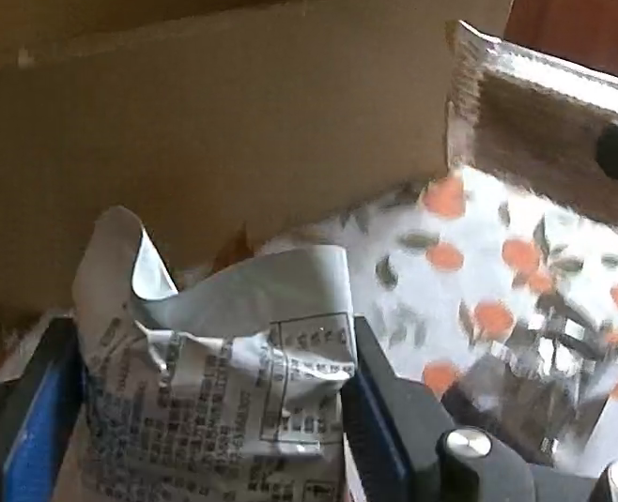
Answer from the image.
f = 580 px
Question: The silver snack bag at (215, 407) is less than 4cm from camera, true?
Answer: No.

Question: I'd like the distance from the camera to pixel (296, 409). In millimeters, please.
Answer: Approximately 95mm.

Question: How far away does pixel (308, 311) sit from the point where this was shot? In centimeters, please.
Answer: Approximately 10.9cm.

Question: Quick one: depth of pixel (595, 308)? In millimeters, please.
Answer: Approximately 284mm.

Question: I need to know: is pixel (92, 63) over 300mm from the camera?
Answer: No.

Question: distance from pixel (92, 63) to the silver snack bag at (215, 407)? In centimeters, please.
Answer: Approximately 11.3cm.

